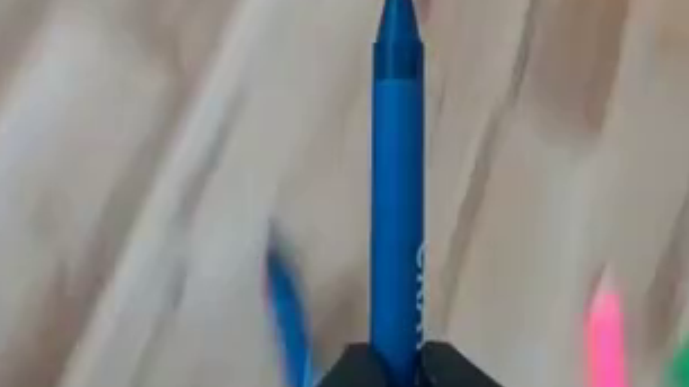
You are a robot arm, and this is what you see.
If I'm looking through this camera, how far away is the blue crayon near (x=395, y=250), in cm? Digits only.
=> 10.2
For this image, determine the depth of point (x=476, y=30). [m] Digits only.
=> 0.258
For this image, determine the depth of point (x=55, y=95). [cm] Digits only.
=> 20.2
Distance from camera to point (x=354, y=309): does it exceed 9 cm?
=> yes
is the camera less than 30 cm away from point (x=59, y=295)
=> yes
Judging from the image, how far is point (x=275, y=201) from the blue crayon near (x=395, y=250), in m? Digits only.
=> 0.115
